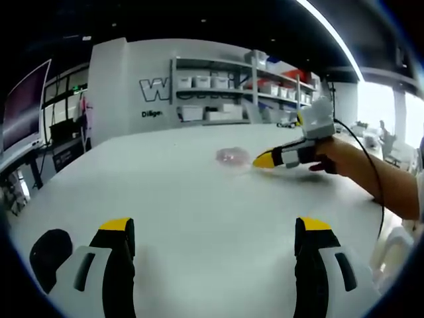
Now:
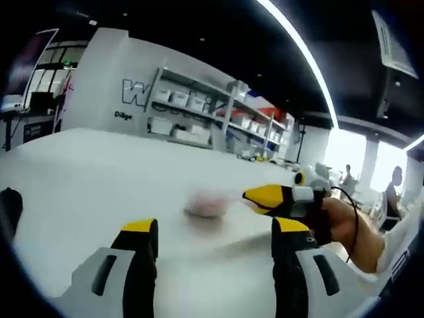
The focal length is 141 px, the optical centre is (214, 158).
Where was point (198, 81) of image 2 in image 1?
[215, 61]
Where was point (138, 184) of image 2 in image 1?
[195, 176]
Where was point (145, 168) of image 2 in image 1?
[195, 158]
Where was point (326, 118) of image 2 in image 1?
[350, 72]
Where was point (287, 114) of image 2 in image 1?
[312, 74]
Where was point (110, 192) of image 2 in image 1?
[168, 193]
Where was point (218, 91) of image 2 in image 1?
[237, 65]
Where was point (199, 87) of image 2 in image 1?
[217, 66]
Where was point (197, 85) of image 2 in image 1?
[214, 64]
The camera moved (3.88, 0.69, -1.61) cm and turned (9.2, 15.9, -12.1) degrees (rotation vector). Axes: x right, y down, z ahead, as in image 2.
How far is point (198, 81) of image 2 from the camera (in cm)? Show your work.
In image 1: (215, 61)
Lens distortion: too large to triangulate
Estimated depth ≈ 234.1 cm
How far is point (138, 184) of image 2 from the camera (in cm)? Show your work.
In image 1: (195, 176)
Lens distortion: too large to triangulate
Estimated depth ≈ 26.5 cm
